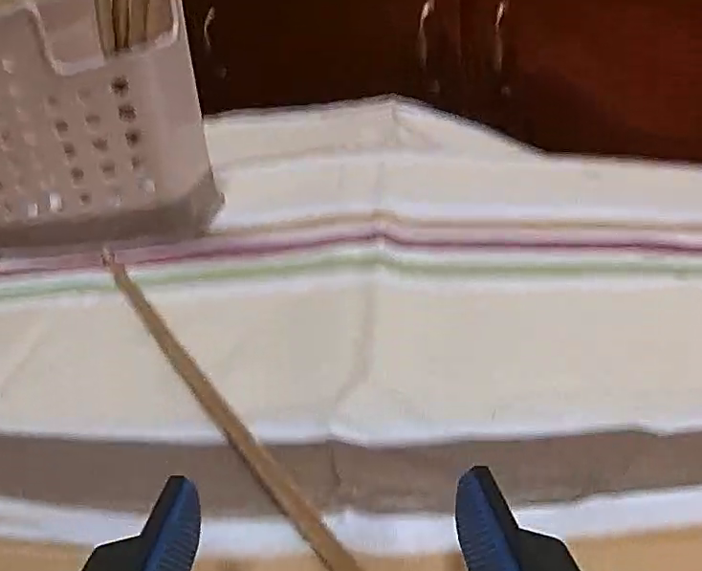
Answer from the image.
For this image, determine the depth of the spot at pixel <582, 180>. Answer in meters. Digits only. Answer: 0.323
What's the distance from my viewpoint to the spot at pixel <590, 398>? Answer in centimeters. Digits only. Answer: 18.2
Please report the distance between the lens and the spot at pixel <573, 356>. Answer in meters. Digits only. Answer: 0.201
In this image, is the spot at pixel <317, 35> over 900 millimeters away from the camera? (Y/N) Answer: N
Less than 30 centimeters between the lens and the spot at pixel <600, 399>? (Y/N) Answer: Y
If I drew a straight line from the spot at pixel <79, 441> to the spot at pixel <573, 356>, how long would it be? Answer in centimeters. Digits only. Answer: 17.9
